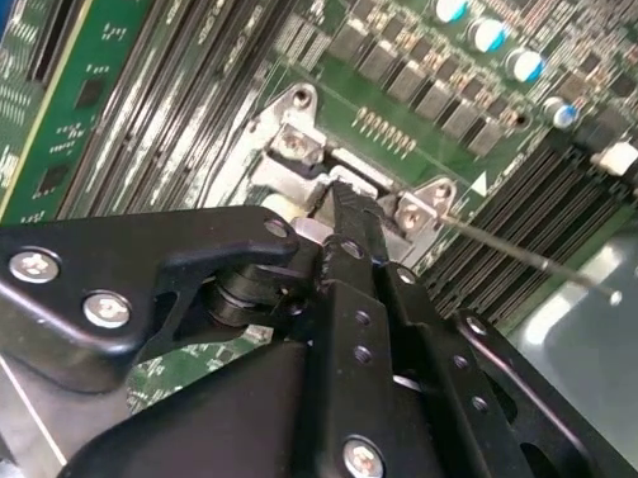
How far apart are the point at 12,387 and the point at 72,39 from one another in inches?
3.37

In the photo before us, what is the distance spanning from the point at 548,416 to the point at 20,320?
0.309 ft

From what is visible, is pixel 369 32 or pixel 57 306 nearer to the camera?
pixel 57 306

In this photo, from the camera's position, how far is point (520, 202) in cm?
17.1

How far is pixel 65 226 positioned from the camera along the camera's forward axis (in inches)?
3.06

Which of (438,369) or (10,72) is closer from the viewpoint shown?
(438,369)

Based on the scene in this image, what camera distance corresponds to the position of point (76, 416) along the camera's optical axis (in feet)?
0.207

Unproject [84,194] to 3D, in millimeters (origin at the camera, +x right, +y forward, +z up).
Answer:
(-78, 165, 15)

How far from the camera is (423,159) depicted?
0.539 ft

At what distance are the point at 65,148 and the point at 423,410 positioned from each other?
0.397 ft

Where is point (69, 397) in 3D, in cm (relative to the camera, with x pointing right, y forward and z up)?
(-3.3, 6.5, -2.1)

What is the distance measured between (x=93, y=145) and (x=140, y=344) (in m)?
0.109

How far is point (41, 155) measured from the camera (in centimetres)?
13.4

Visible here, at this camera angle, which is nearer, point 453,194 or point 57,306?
point 57,306

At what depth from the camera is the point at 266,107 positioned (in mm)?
155

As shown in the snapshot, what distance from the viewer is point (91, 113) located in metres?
0.145

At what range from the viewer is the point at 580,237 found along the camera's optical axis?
6.95 inches
